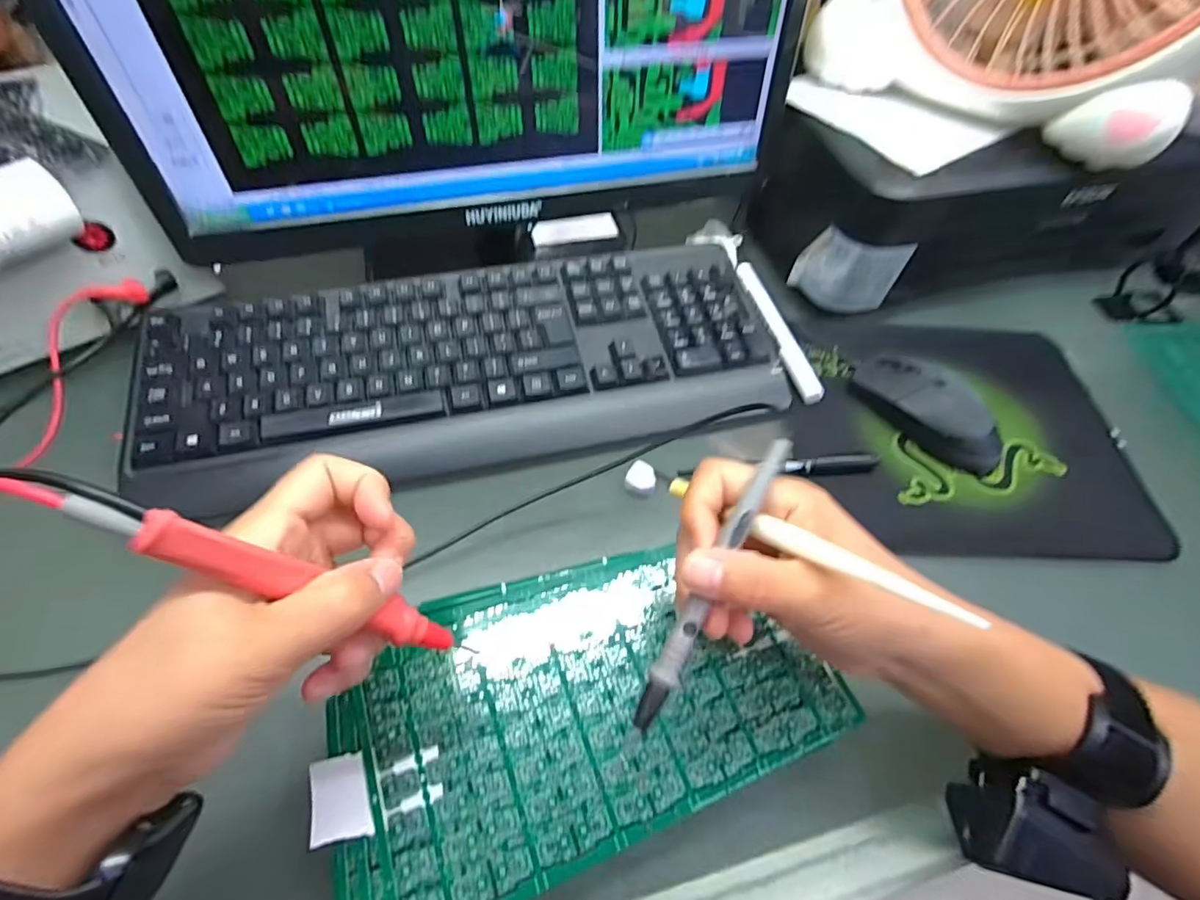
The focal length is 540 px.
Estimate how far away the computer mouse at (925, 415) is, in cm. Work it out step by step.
Edges: (862, 360), (999, 466)
Actual size ≈ 12.6 cm
Apparent size = √((999 − 862)² + (466 − 360)²) = 173 px
Distance from the camera = focal length × actual size ÷ apparent size = 540 × 12.6 ÷ 173 = 39.3 cm
